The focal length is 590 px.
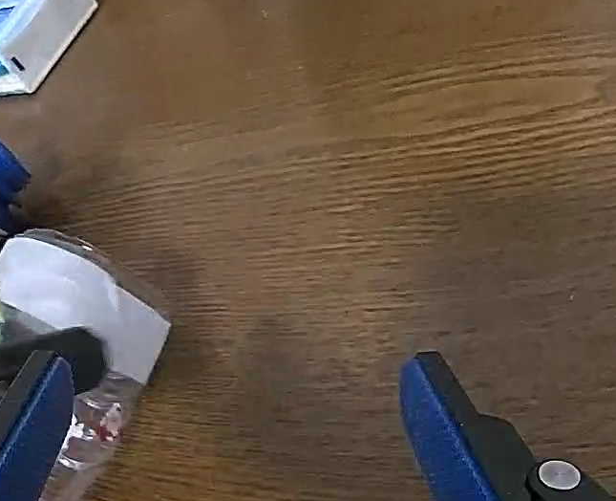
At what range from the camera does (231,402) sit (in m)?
0.20

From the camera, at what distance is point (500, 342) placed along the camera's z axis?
0.576 ft

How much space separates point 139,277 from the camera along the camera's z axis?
0.25 metres

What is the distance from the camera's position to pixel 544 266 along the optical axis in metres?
0.18

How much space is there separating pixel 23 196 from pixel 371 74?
216mm

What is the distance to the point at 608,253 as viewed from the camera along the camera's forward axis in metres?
0.17

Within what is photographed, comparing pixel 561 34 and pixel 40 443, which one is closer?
pixel 40 443

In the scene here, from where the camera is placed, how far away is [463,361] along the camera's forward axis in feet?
0.58

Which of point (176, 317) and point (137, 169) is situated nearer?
point (176, 317)

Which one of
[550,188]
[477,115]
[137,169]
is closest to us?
[550,188]

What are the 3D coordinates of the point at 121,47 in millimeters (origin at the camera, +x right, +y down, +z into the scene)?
(-127, -140, 375)

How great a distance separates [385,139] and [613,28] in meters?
0.12

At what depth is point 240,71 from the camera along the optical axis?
0.993 feet

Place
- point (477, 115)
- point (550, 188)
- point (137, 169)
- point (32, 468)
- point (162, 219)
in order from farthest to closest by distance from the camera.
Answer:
point (137, 169) > point (162, 219) > point (477, 115) > point (550, 188) > point (32, 468)

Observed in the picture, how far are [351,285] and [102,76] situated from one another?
0.25 meters

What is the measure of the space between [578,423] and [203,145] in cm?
20.8

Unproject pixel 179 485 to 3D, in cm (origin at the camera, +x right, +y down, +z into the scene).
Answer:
(-4.3, 8.2, 19.0)

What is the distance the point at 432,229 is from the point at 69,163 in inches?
8.69

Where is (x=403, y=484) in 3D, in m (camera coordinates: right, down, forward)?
(0.030, 0.069, 0.164)

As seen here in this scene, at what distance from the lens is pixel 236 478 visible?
0.18 metres

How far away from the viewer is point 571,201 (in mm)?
190

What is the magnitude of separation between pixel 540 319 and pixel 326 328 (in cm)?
7.3

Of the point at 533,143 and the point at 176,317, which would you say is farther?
the point at 176,317
